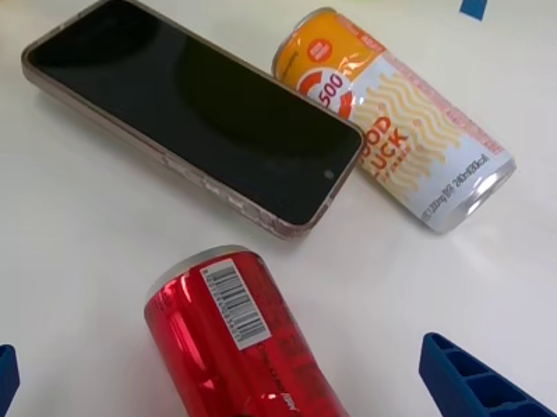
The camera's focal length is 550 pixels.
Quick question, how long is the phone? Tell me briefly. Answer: I'd say 16.1 centimetres.
